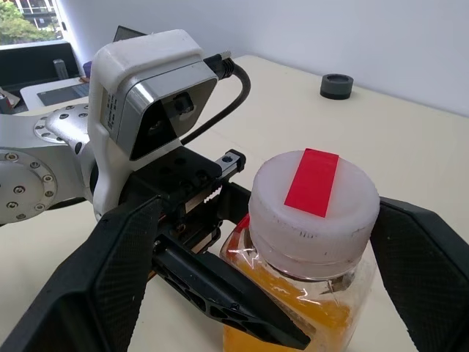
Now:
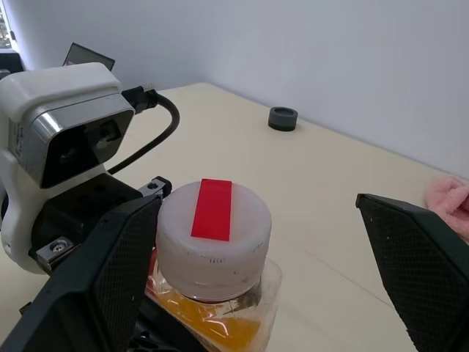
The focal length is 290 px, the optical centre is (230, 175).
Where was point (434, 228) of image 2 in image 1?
on the gripper
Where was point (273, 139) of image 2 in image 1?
[327, 109]
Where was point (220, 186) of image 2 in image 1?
moved
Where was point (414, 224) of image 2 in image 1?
on the gripper
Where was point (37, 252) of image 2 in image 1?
hidden
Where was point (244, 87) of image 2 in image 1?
[292, 56]
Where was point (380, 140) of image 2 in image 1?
[450, 103]
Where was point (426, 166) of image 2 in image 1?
out of view
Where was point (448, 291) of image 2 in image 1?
on the gripper
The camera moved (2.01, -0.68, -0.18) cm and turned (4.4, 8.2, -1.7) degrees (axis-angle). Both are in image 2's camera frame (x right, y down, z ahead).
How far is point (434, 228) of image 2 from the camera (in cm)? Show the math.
Match in image 1: it moves with the camera, so can't triangulate
Depth by eye ≈ 7.0 cm
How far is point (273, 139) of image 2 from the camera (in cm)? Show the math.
Match in image 1: (327, 109)
Lens distortion: small
Without the rotation = (327, 109) rotated by (-4.4, -8.2, 1.7) degrees = (283, 136)
Disparity in x = 283 - 273 = 10 px
Pixels from centre = 283 - 230 = 53 px
Depth = (focal length × move right - pixels from centre × move ahead) / disparity = (290 × 2.01 - 53 × (-0.18)) / 10 = (582.9 - (-9.54)) / 10 = 592.44 / 10 = 59.2 cm
